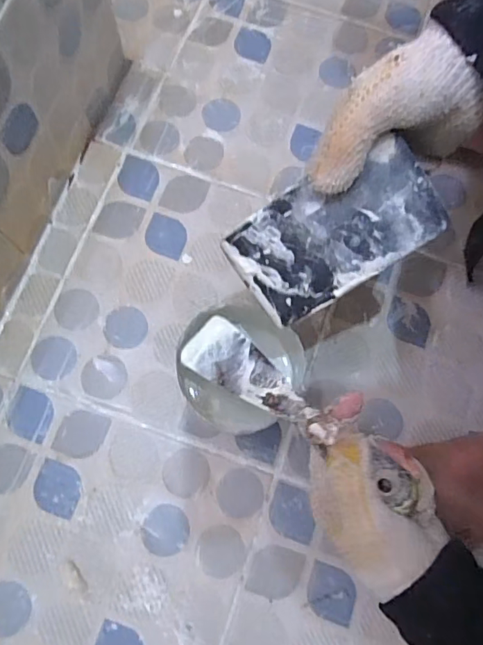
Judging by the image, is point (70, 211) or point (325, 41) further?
point (325, 41)

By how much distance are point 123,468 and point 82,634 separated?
131 millimetres

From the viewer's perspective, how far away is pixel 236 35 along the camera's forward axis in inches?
22.24

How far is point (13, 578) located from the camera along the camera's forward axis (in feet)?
1.358

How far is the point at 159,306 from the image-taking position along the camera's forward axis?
0.478 meters

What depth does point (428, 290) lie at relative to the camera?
1.603 feet

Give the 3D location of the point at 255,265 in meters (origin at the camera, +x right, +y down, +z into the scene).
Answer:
(0.009, -0.039, 0.345)

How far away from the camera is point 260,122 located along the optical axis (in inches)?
21.13

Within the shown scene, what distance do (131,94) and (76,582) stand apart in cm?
47.5

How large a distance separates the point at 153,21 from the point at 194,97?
11.1 centimetres

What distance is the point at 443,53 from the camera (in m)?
0.279

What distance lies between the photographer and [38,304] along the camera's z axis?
0.475m

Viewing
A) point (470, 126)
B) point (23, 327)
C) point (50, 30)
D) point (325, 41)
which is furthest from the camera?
point (325, 41)

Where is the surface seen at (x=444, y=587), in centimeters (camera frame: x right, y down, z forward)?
(11.6, 15.2, 28.8)

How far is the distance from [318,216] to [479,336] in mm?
248

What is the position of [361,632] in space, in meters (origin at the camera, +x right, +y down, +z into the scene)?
(0.099, 0.256, 0.414)

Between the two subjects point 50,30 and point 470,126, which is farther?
point 50,30

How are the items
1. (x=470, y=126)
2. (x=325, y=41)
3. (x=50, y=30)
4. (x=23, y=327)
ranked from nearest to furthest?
(x=470, y=126)
(x=50, y=30)
(x=23, y=327)
(x=325, y=41)

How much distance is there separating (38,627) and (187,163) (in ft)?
1.450

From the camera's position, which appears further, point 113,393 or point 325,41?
point 325,41

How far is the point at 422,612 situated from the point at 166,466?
0.238m

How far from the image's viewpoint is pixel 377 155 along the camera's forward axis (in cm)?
30.4

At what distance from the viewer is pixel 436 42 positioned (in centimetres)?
27.9
